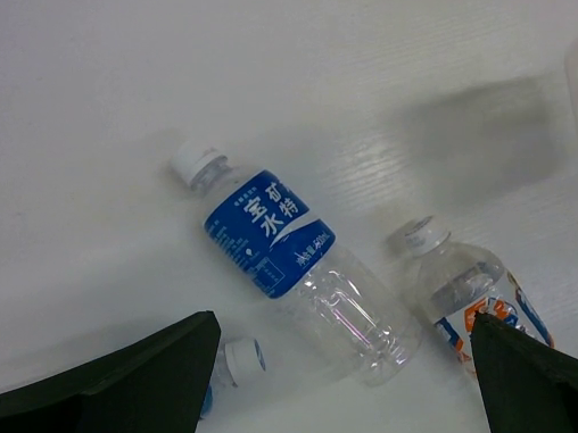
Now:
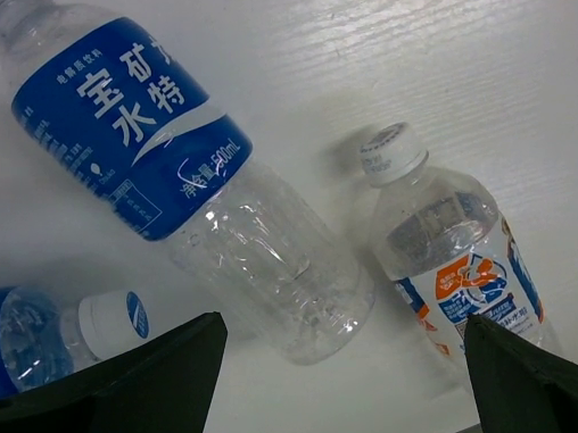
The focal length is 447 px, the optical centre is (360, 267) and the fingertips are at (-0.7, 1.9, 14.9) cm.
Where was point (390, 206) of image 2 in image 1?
[428, 270]
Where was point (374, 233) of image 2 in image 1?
[419, 290]
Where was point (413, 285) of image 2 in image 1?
[449, 323]
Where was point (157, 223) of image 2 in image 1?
[281, 283]
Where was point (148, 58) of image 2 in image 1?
[279, 189]
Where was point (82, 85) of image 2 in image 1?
[246, 206]
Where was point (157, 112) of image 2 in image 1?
[284, 217]
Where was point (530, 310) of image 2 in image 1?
[541, 340]
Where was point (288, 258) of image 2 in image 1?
[362, 307]
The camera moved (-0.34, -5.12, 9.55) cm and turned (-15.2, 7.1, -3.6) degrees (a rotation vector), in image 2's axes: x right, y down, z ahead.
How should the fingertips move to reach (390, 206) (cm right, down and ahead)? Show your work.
Same point in image 1: (428, 270)
Lens distortion: small
Corrected for the turn = (428, 270) rotated by (15.2, -7.1, 3.6) degrees = (377, 152)
Shift in y = 152 - 206 = -54 px
Pixels from centre = 152 - 267 = -115 px
Depth = (focal length · move down - pixels from centre · move ahead) / shift = (447 · (-5.12) - (-115) · 9.55) / (-54) = (-2288.64 - (-1098.25)) / (-54) = -1190.39 / (-54) = 22.0 cm
Right of the camera = (x - centre x) · depth / focal length = (390 - 360) · 22.0 / 447 = 1.5 cm
Down from the camera = (y - centre y) · depth / focal length = (206 - 267) · 22.0 / 447 = -3.0 cm
From the fingertips = (right, down, depth) - fingertips = (1.5, -3.0, 22.0) - (-0.7, 1.9, 14.9) = (2.2, -4.9, 7.1) cm
Between the fingers? no
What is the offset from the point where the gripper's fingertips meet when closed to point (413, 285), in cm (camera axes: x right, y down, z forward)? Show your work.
Same point in image 1: (449, 323)
Lens distortion: small
Corrected for the turn = (449, 323) rotated by (15.2, -7.1, 3.6) degrees = (392, 207)
Shift in y = 207 - 285 = -78 px
Pixels from centre = 207 - 267 = -60 px
Depth = (focal length · move down - pixels from centre · move ahead) / shift = (447 · (-5.12) - (-60) · 9.55) / (-78) = (-2288.64 - (-573)) / (-78) = -1715.64 / (-78) = 22.0 cm
Right of the camera = (x - centre x) · depth / focal length = (413 - 360) · 22.0 / 447 = 2.6 cm
Down from the camera = (y - centre y) · depth / focal length = (285 - 267) · 22.0 / 447 = 0.9 cm
From the fingertips = (right, down, depth) - fingertips = (2.6, 0.9, 22.0) - (-0.7, 1.9, 14.9) = (3.3, -1.0, 7.1) cm
Between the fingers? no
